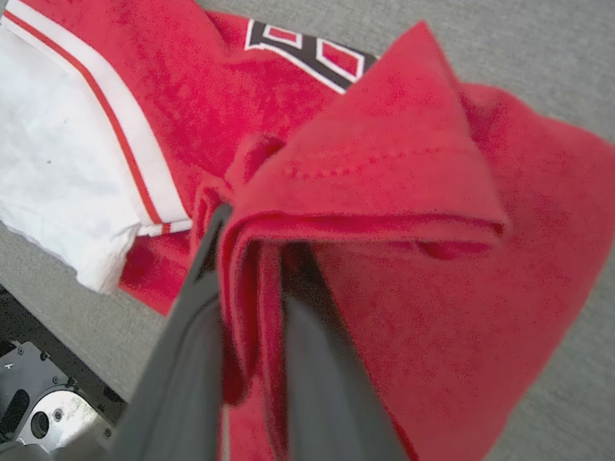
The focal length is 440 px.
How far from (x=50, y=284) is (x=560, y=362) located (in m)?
0.246

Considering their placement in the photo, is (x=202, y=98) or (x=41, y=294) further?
(x=41, y=294)

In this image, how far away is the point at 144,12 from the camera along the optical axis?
0.618 feet

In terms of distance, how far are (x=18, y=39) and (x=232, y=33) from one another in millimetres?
110

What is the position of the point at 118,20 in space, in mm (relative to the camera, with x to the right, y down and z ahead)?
(-88, -98, 185)

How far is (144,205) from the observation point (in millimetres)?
179

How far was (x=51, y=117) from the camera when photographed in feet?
0.609

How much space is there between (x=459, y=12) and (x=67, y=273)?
23.4cm

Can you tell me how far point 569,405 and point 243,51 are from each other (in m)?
0.185

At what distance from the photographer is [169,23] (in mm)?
187

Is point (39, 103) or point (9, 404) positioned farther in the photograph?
point (9, 404)

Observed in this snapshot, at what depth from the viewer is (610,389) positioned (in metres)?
0.164

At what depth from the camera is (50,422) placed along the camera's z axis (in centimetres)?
45.5

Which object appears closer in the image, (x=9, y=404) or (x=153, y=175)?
(x=153, y=175)

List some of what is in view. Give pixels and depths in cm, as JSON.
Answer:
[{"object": "garment", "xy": [106, 18], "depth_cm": 18.5}]

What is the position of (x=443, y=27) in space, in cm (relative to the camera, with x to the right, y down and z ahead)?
(5.5, -8.4, 17.9)

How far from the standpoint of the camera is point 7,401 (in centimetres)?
48.1

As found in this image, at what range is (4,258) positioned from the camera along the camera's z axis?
24.8 cm
